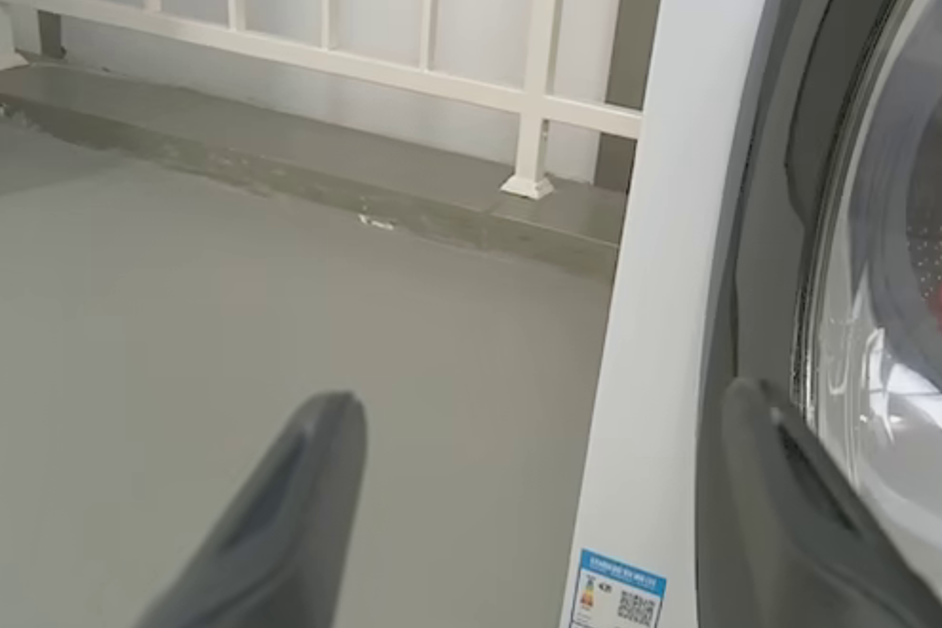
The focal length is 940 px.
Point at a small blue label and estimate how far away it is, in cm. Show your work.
Position in the image: (613, 615)
Endpoints: (568, 609), (657, 627)
Apparent size = sqrt((657 - 568)^2 + (627 - 609)^2) = 91 px
Actual size ≈ 6.4 cm
Distance from the camera = focal length * actual size / apparent size = 940 * 6.4 / 91 = 66.1 cm
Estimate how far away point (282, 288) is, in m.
1.162
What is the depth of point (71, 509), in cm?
76.1
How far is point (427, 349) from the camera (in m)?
1.070
